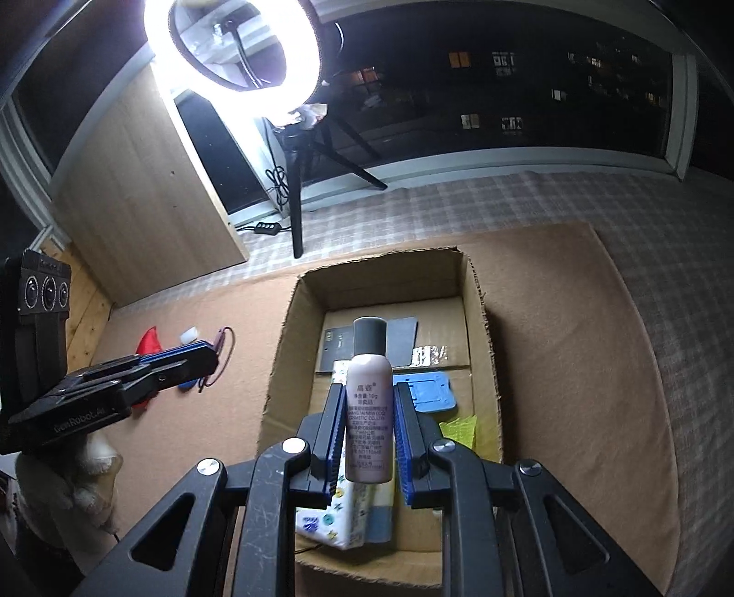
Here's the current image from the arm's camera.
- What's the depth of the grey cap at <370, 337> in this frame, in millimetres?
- I'd say 120 millimetres.
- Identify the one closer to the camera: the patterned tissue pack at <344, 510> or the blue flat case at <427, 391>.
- That would be the patterned tissue pack.
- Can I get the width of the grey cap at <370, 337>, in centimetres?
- Just about 1.4 centimetres.
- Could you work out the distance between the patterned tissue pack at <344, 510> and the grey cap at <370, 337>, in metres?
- 0.117 metres or so.
